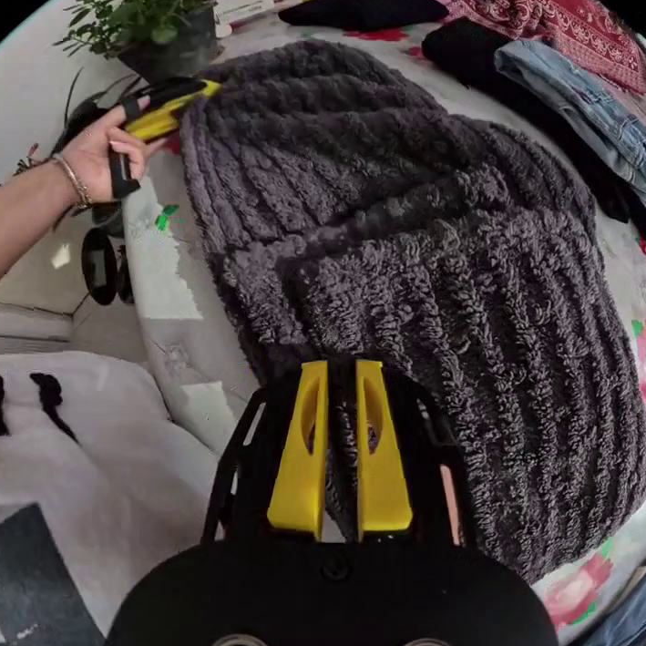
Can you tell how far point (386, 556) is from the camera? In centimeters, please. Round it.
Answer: Roughly 4 centimeters from the viewpoint.
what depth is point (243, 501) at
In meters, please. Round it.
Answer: Roughly 0.06 meters.
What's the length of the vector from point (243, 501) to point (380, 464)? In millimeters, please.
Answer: About 41 millimeters, straight-line.
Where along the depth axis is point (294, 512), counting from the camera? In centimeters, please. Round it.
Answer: That's 5 centimeters.
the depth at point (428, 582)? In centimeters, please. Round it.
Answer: About 3 centimeters.
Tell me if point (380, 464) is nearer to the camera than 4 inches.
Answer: yes
